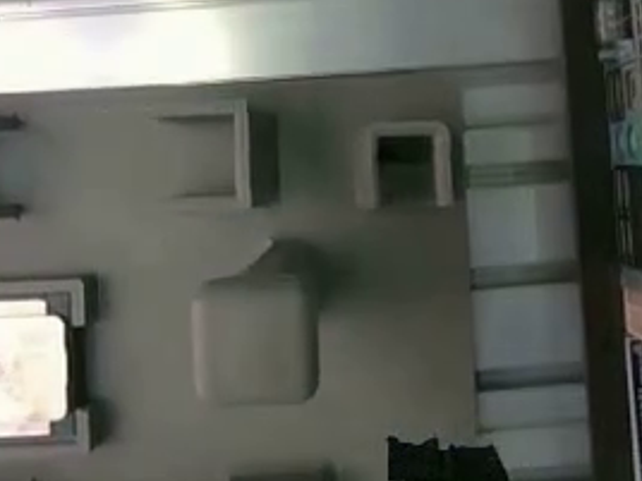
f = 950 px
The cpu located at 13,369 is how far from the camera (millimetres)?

about 360 millimetres

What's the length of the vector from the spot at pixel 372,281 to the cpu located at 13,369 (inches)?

about 5.3 inches

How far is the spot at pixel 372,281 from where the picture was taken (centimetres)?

about 36.8 centimetres

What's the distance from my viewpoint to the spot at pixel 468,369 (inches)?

about 14.6 inches

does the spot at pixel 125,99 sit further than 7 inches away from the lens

yes

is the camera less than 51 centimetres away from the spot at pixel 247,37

yes

